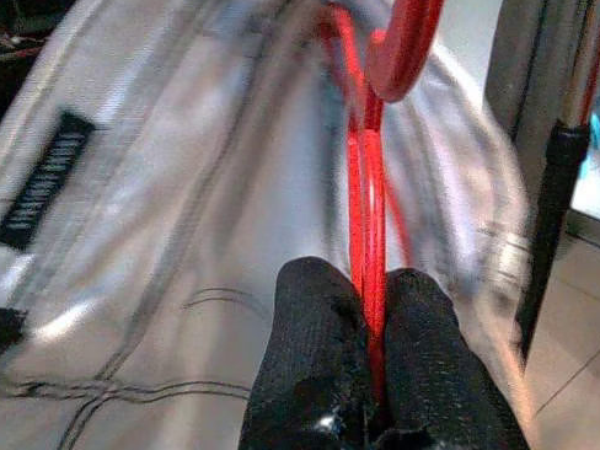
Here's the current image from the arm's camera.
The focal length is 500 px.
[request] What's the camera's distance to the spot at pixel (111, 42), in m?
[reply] Estimated at 0.156 m.
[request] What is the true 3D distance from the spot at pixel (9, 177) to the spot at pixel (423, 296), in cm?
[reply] Straight line: 14.4 cm.
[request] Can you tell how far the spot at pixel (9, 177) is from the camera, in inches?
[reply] About 6.5 in from the camera.
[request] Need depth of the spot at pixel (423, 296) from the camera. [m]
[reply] Roughly 0.080 m from the viewpoint.
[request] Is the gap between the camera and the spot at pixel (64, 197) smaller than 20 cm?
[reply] yep
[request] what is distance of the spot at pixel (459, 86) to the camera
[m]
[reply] 0.101 m from the camera.
